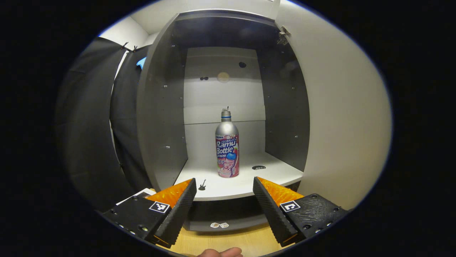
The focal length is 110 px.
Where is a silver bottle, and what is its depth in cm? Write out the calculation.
Location: (227, 146)
Opposite edges: (215, 143), (238, 143)
Size in pixels = 238 - 215 = 23 px
True size ≈ 6.0 cm
Distance = focal length * true size / size in pixels = 110 * 6.0 / 23 = 28.7 cm
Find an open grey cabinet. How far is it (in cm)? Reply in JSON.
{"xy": [160, 118], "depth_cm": 21.8}
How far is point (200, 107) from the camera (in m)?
0.446
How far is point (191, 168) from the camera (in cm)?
34.4
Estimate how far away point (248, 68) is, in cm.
47.1
